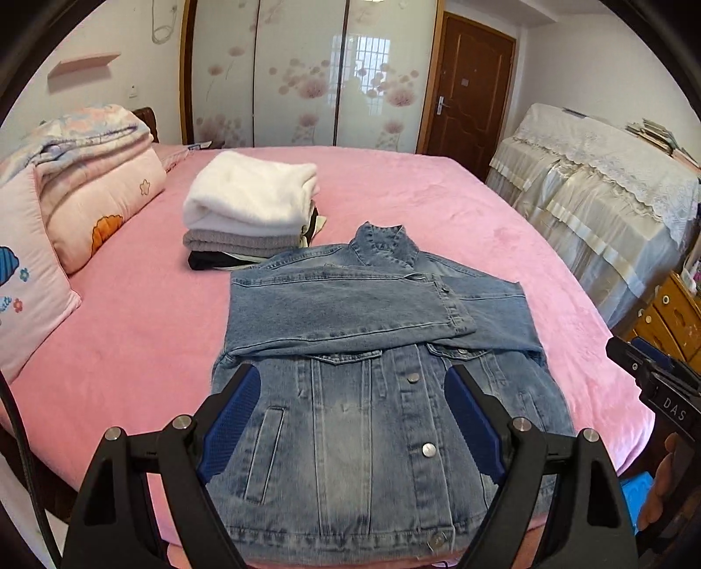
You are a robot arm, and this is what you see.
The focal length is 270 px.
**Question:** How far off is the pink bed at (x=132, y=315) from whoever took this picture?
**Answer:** 16.1 inches

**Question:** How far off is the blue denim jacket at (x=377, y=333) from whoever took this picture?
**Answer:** 16.5 inches

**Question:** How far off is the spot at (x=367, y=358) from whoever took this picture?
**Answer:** 15.3 inches

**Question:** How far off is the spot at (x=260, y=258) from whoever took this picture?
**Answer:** 21.3 inches

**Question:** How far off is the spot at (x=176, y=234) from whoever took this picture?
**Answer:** 24.9 inches

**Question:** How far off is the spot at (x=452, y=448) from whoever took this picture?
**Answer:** 11.0 inches

